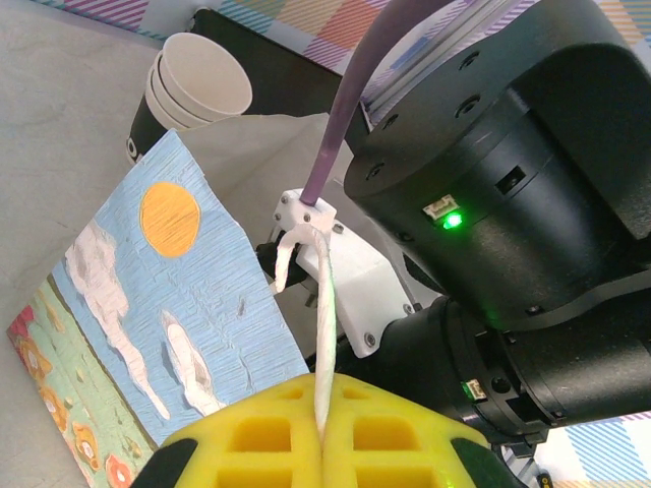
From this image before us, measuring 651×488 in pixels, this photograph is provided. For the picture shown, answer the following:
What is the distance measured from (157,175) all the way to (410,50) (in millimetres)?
773

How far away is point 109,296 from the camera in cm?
19.1

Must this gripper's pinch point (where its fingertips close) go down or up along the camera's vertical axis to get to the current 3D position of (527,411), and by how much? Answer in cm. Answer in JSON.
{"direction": "down", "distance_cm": 2.1}

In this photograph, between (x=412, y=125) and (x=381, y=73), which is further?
(x=381, y=73)

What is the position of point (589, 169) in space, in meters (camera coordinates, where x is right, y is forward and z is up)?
(0.056, 0.082, 0.016)

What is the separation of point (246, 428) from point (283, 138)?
0.177m

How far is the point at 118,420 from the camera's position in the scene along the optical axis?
0.231 m

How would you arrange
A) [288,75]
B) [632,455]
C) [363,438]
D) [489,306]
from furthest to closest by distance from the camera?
1. [632,455]
2. [288,75]
3. [489,306]
4. [363,438]

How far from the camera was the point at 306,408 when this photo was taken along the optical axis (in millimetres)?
74

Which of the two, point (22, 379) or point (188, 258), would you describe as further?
point (22, 379)

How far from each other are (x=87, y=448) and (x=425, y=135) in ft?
1.021

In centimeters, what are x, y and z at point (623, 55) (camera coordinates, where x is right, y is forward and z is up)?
(5.4, 7.1, 3.4)

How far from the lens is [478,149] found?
81mm

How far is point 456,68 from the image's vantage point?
108mm

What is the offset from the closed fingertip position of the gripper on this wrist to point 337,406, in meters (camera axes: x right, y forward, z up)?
(0.002, -0.019, 0.005)

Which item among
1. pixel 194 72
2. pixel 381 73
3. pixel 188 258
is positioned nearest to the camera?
pixel 188 258

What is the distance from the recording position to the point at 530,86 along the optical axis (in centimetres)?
7.8

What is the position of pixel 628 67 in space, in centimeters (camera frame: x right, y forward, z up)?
(5.5, 7.1, 3.2)

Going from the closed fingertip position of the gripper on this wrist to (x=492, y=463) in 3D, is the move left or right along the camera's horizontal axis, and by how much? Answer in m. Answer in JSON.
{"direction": "right", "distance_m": 0.024}

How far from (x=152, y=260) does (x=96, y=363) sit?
4.01 inches

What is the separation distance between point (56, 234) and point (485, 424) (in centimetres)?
37.5

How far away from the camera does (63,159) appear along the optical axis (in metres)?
0.388

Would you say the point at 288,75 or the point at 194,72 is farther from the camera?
the point at 288,75

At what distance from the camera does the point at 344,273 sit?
7.05 inches

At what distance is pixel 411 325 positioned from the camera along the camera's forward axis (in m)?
0.165

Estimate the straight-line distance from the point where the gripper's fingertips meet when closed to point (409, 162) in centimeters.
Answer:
5.8
